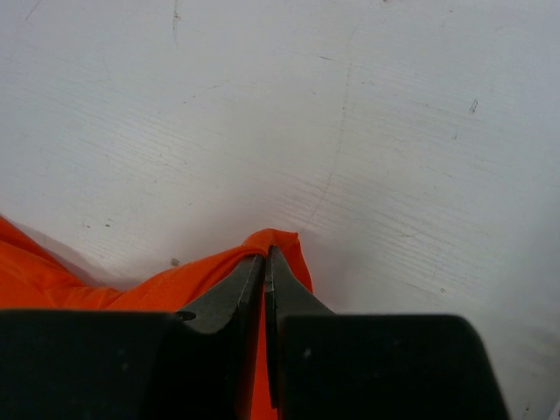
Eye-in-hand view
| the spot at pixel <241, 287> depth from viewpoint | 9.5 cm. |
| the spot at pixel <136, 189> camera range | 22.6 cm. |
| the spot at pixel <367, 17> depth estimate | 19.8 cm. |
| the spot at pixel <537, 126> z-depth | 18.0 cm. |
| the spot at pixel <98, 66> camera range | 23.4 cm. |
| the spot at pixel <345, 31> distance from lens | 20.1 cm. |
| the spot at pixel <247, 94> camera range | 21.2 cm. |
